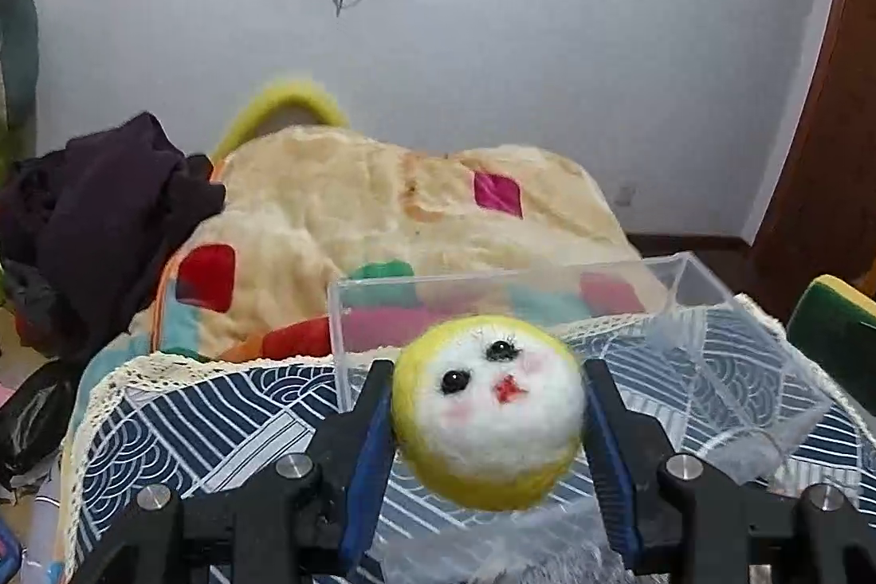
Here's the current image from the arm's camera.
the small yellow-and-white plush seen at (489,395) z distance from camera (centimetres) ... 9.7
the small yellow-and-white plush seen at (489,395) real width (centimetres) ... 4.2
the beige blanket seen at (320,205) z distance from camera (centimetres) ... 66.7
